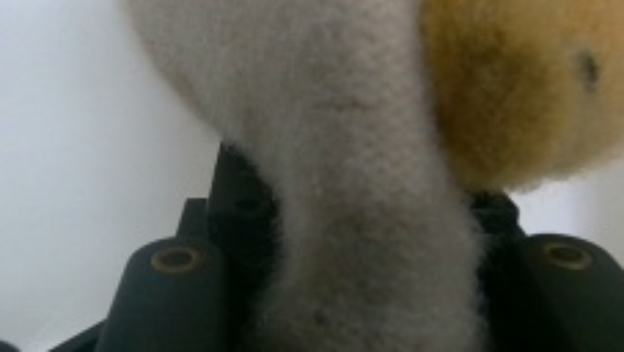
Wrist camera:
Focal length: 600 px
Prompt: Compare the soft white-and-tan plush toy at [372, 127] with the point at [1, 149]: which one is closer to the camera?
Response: The soft white-and-tan plush toy at [372, 127].

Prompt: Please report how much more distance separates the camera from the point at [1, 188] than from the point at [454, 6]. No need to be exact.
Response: ~77 mm.

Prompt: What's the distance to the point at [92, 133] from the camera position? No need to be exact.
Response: ~148 mm.

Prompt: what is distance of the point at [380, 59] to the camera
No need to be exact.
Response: ~67 mm.

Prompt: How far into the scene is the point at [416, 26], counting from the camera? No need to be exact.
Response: ~68 mm.

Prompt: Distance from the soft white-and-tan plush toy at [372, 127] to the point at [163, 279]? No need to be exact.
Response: ~31 mm.

